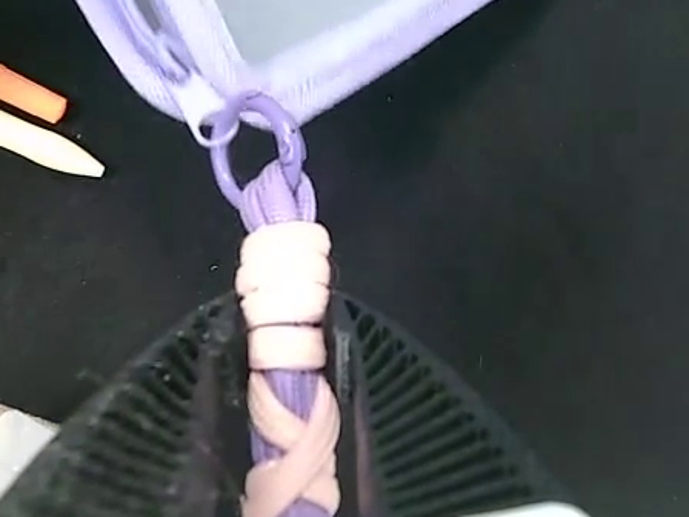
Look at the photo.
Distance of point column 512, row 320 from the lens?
~11.0 inches
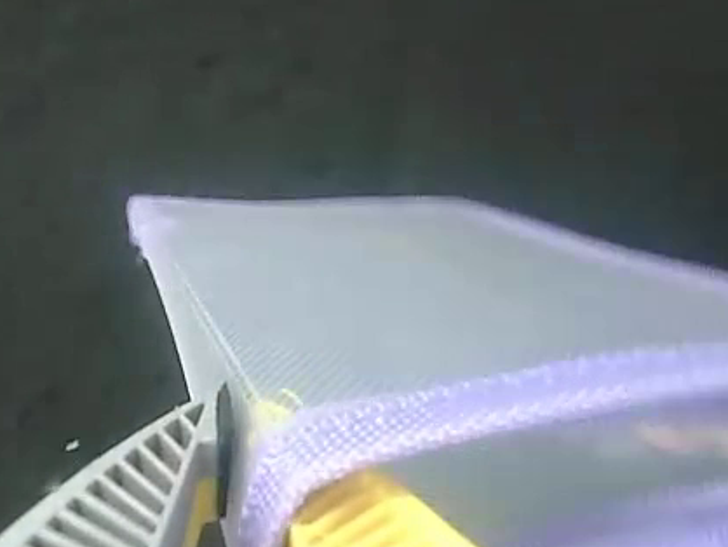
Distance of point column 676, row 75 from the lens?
~13.8 inches
